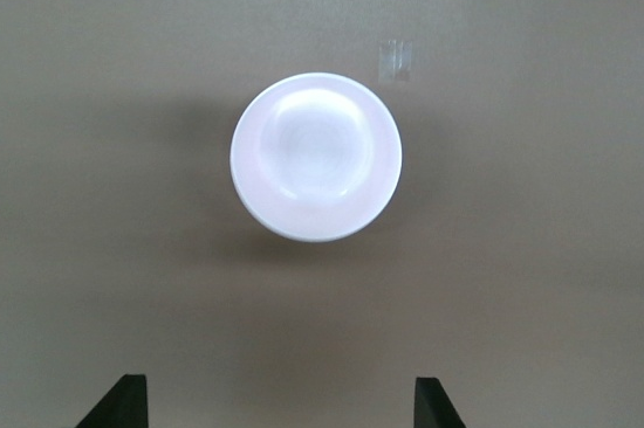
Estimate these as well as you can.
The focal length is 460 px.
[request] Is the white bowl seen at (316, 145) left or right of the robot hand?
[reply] right
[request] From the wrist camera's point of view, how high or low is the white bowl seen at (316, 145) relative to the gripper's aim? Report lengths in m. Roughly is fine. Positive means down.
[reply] -0.10
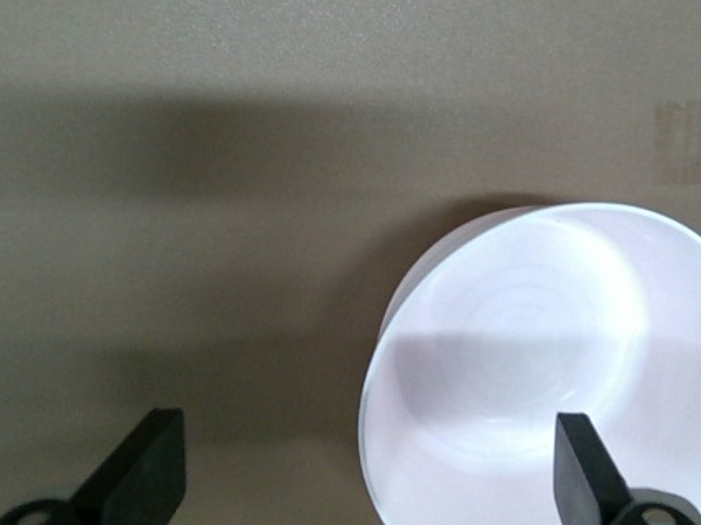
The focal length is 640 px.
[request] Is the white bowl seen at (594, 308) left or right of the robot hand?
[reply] right
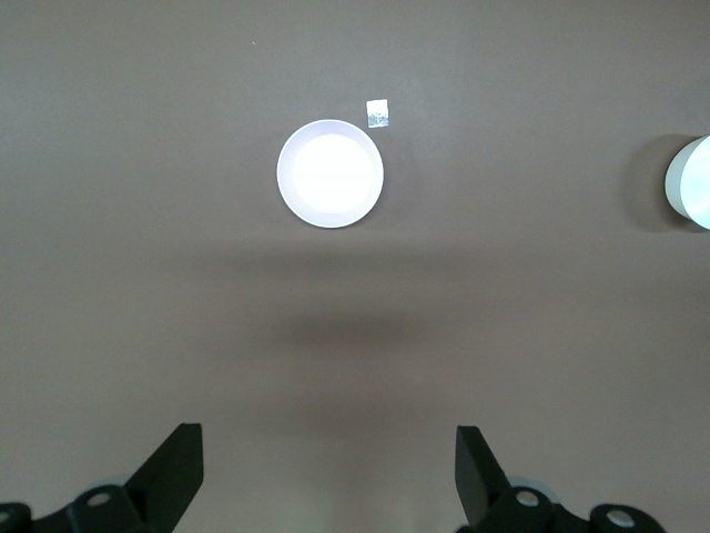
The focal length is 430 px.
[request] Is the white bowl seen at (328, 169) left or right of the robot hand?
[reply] left
